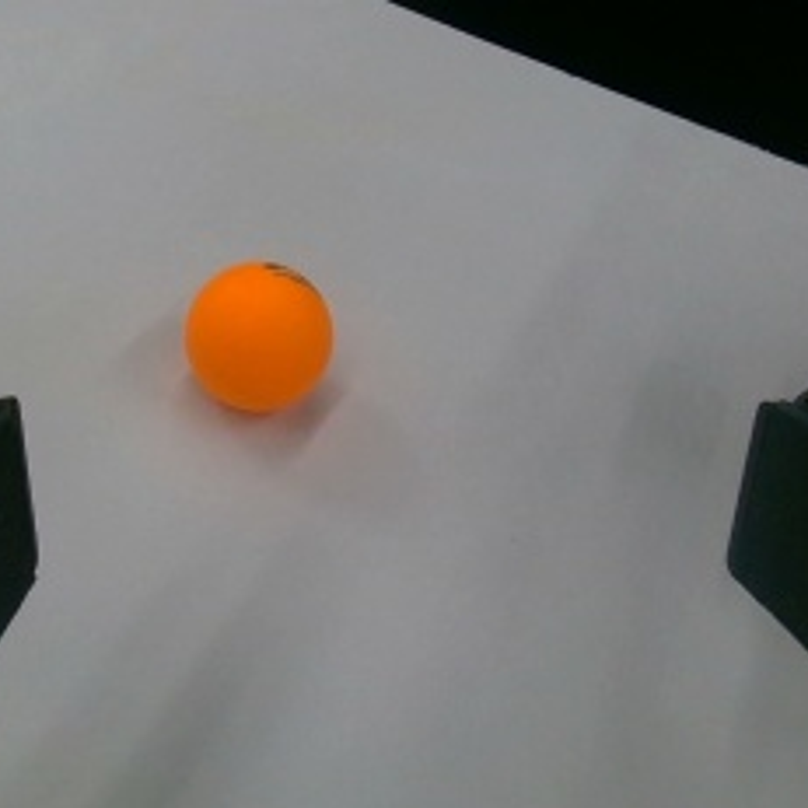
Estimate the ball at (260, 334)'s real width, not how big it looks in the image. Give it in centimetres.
About 3.9 centimetres.
